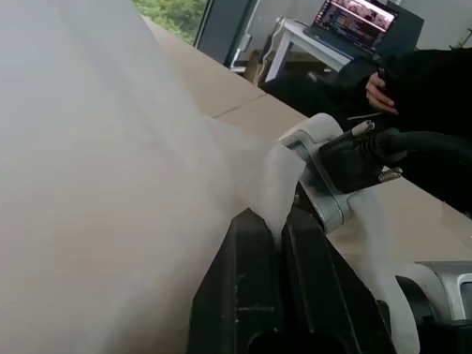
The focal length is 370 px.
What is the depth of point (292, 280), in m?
0.066
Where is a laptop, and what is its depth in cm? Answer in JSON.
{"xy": [351, 23], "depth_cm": 140.0}
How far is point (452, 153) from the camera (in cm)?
10.0
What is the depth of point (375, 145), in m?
0.114
